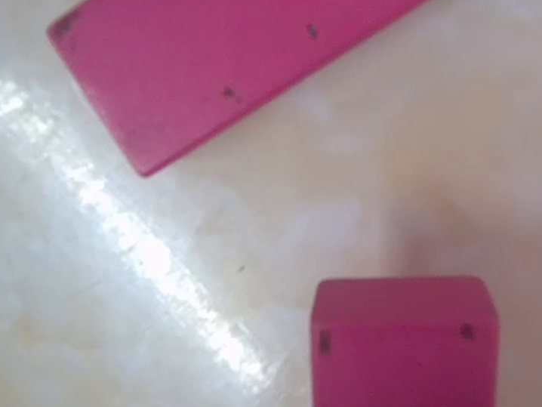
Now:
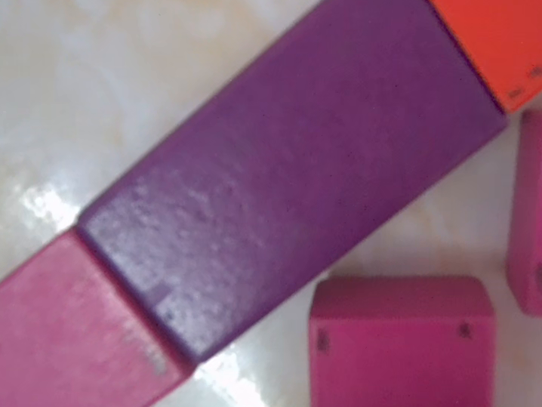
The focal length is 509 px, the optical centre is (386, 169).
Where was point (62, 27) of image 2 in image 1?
out of view
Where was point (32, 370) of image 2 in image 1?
out of view
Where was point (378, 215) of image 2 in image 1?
out of view
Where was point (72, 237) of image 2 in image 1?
out of view
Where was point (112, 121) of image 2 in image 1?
out of view
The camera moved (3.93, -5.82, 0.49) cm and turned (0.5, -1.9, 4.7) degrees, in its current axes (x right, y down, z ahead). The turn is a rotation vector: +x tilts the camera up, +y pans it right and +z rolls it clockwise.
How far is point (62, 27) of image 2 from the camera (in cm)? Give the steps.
In image 1: out of view, so can't triangulate
Depth by eye ≈ 8.4 cm
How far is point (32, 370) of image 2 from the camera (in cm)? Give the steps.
In image 1: out of view, so can't triangulate
Depth by eye ≈ 8.0 cm
